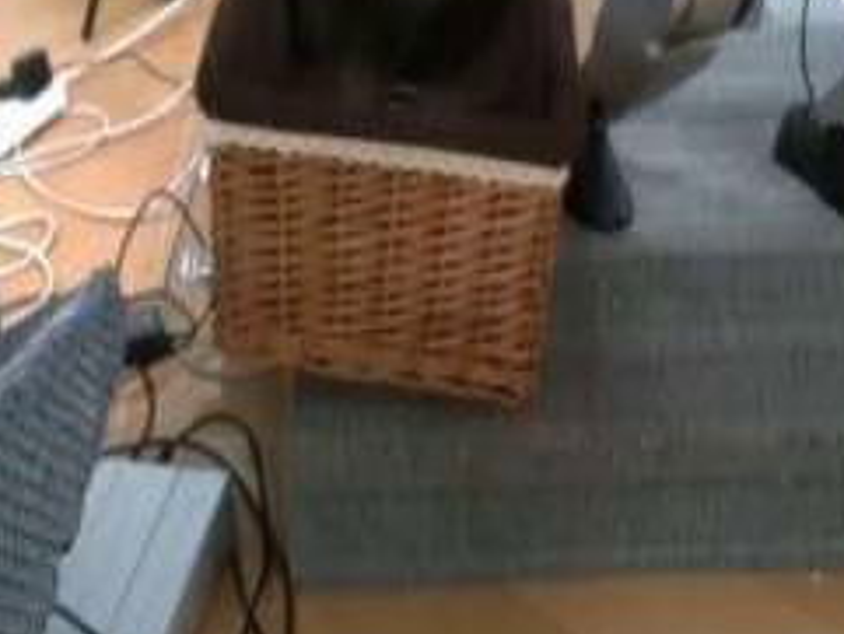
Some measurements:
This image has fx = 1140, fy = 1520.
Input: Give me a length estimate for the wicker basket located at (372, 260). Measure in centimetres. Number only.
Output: 29.5
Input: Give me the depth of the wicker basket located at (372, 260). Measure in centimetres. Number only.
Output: 99.3
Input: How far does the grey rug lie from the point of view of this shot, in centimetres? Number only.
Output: 107.6
